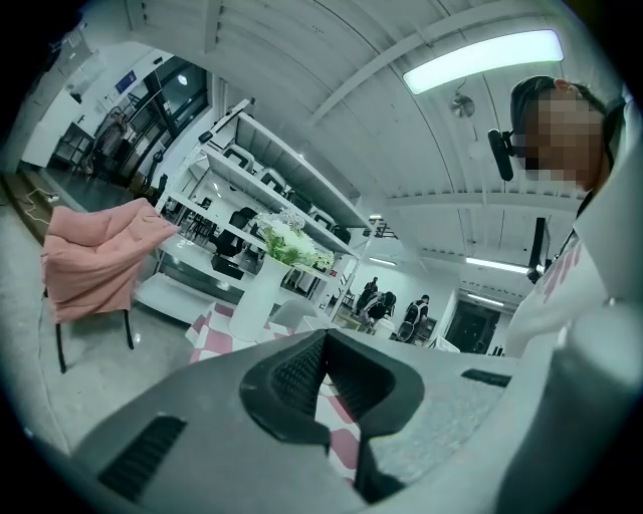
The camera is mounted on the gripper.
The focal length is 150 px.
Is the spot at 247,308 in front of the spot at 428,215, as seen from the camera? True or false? true
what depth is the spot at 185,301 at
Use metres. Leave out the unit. 1.23
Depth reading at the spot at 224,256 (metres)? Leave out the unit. 2.42
